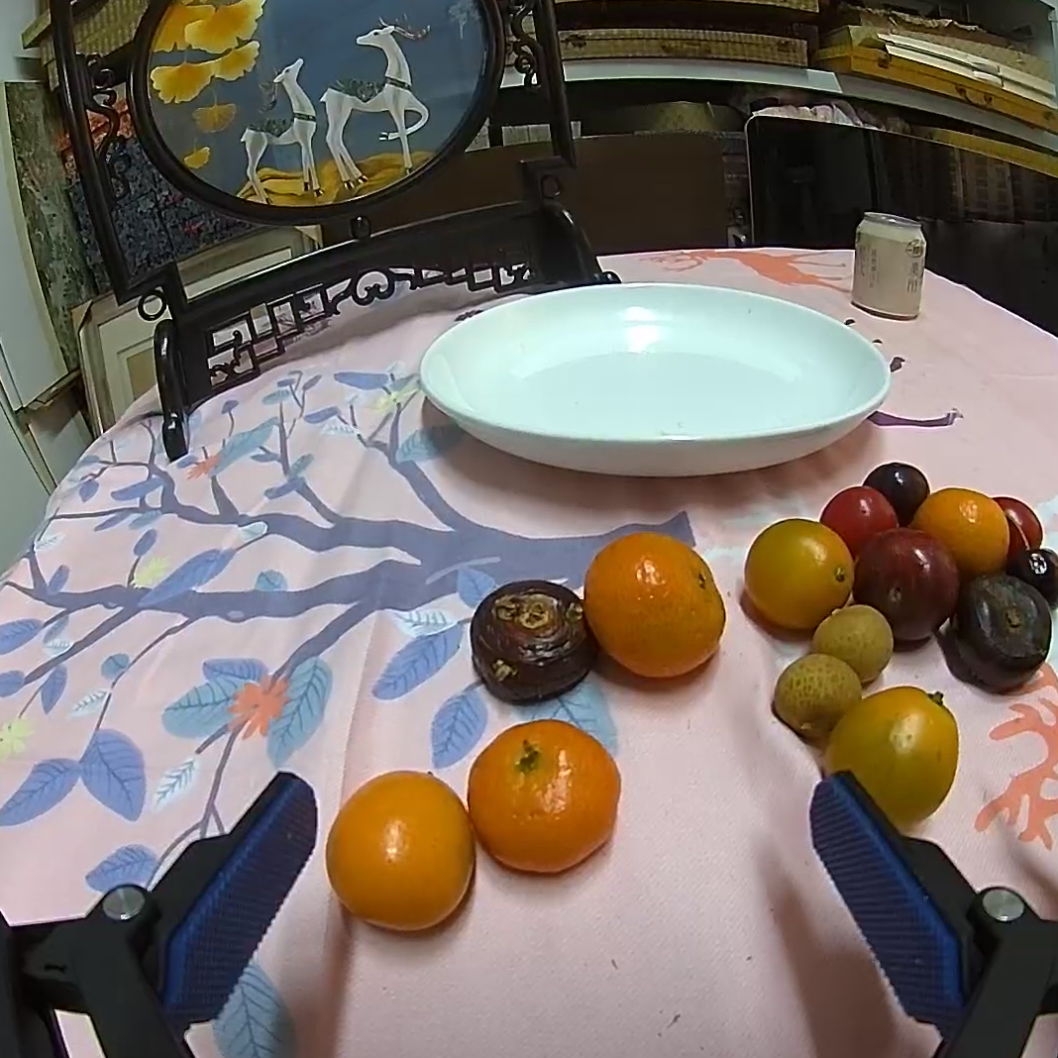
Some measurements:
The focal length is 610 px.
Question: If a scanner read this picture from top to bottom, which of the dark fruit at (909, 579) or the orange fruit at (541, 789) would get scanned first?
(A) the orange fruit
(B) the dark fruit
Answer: B

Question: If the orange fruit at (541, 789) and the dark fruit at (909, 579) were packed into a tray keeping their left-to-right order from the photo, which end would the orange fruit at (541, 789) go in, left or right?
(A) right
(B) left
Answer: B

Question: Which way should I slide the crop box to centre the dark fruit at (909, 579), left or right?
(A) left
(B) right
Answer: B

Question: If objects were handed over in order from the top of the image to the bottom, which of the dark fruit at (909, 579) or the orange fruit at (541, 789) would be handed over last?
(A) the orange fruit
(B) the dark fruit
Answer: A

